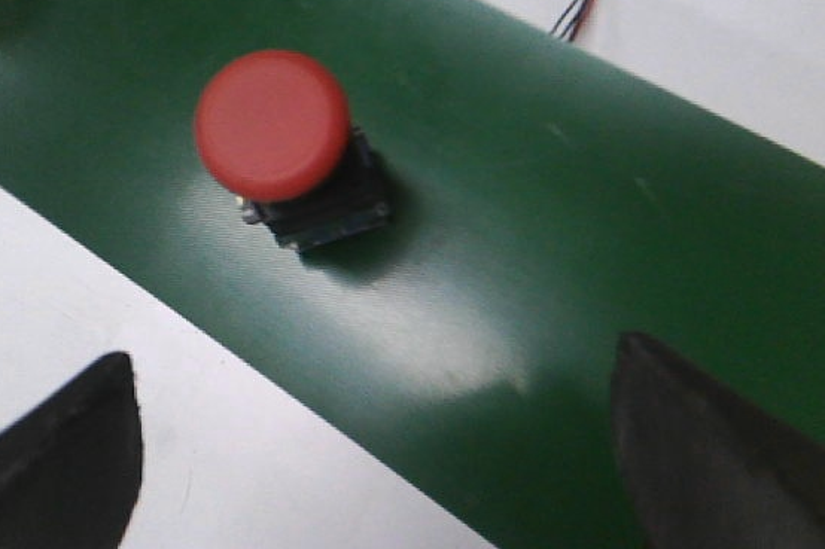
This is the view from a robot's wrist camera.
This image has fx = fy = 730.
Confirm or deny: the red button is wider than 1 cm. Answer in JSON.
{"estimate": true}
